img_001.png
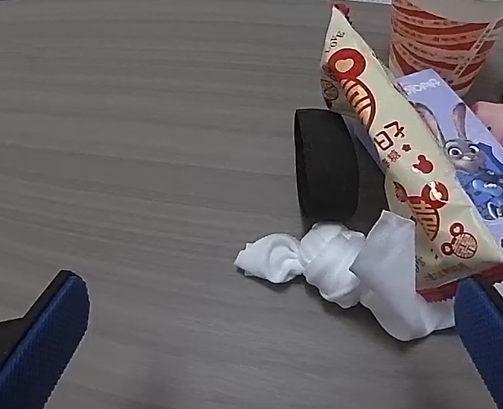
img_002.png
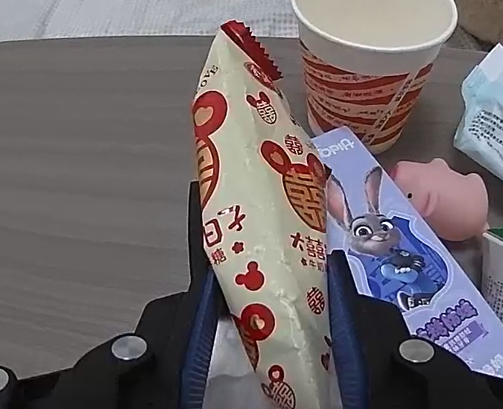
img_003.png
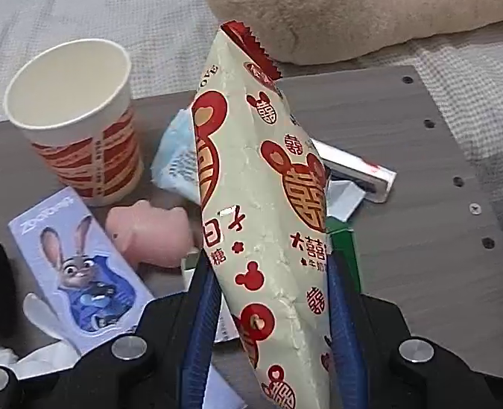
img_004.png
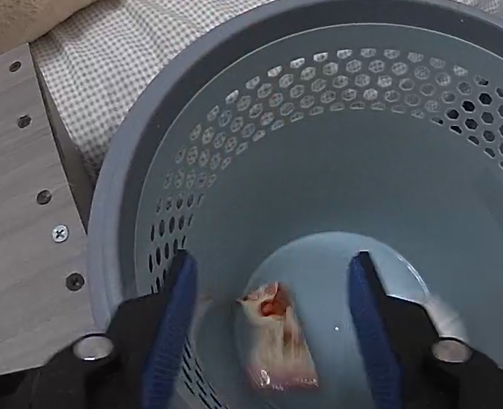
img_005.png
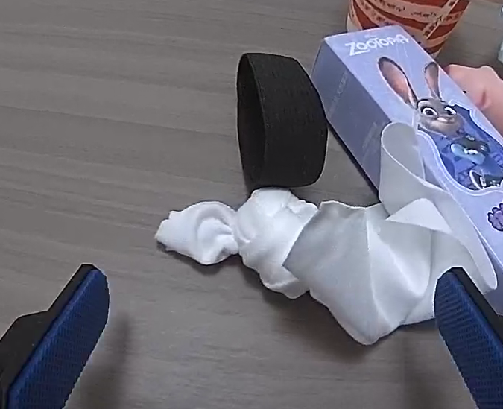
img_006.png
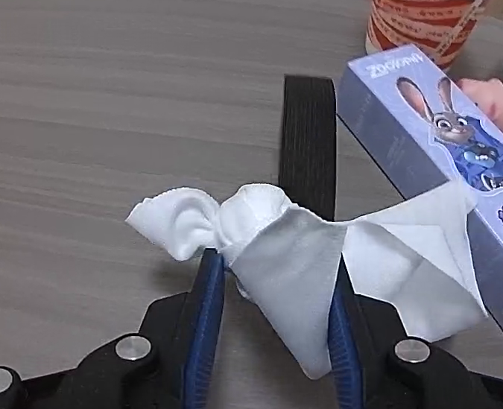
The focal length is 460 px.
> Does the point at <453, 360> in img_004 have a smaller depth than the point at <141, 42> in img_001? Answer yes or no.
Yes
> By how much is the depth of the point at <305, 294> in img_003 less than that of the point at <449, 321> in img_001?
2.5 in
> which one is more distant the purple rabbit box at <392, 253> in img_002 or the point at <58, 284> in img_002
The point at <58, 284> in img_002
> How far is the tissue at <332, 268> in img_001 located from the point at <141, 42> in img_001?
7.8 in
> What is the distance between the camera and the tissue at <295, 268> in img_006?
4.5 in
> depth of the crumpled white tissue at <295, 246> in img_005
5.3 in
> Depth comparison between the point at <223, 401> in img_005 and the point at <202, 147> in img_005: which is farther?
The point at <202, 147> in img_005
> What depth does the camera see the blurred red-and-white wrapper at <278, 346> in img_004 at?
14.0 in
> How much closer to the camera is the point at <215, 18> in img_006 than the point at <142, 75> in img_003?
9.0 in
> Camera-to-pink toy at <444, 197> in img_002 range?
7.1 in
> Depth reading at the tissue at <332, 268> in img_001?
6.8 in
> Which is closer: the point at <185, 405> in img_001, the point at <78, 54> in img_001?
The point at <185, 405> in img_001
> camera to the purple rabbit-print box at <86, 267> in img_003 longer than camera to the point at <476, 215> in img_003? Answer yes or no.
No
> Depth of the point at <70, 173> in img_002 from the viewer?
9.2 in
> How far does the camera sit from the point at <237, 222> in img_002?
4.4 in
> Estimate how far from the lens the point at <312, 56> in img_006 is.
9.5 in
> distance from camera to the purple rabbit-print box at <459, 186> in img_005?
5.5 in
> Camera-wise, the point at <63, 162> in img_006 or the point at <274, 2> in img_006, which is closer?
The point at <63, 162> in img_006
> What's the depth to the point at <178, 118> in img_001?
9.6 in
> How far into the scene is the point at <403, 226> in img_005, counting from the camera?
5.1 in
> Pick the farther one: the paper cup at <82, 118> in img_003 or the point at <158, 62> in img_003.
The point at <158, 62> in img_003
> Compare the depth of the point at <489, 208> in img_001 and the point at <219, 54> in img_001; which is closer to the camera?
The point at <489, 208> in img_001
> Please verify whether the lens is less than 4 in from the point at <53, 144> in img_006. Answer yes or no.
No
